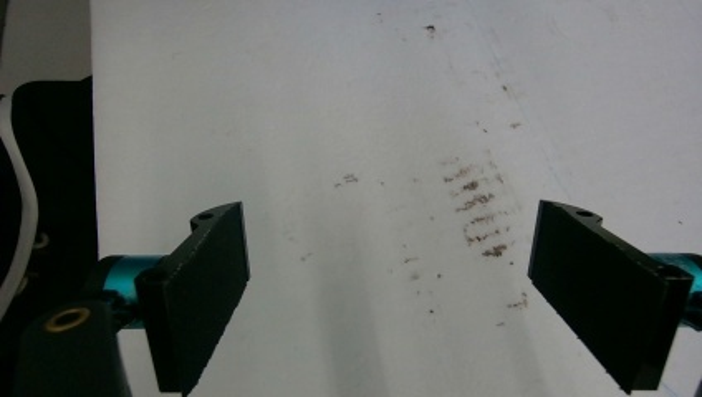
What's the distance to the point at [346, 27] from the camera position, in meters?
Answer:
It's about 0.284 meters away.
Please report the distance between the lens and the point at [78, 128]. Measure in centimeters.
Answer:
That's 34.3 centimeters.
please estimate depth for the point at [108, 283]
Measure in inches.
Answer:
The point at [108, 283] sits about 2.8 inches away.
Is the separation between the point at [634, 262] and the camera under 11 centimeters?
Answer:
Yes
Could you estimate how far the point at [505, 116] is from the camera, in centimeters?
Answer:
I'd say 26.0 centimeters.
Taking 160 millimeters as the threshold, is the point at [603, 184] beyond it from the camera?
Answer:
Yes
